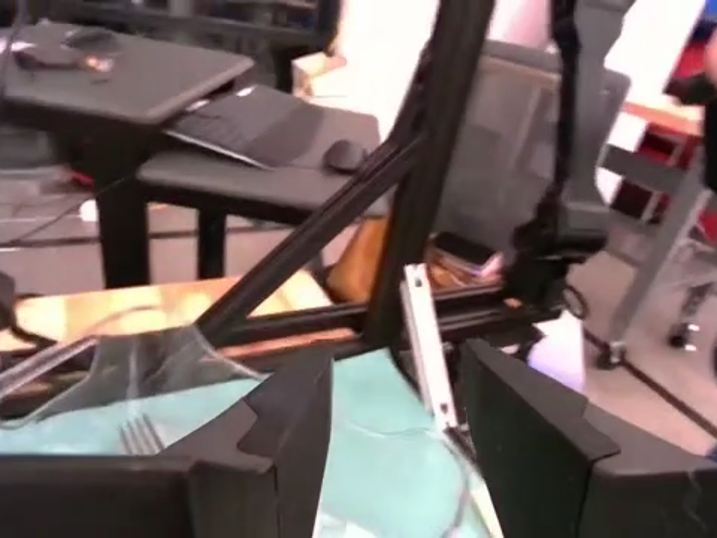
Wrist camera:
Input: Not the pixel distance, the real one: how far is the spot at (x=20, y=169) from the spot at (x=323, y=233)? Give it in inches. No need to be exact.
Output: About 104 inches.
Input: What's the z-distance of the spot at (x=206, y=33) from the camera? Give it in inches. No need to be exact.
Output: About 115 inches.
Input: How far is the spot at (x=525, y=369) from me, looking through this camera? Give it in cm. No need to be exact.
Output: About 9 centimetres.
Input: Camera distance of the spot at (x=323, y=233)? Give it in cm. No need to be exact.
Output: About 39 centimetres.
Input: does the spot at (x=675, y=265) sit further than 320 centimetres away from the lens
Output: Nope.
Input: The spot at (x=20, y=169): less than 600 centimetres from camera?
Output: Yep.
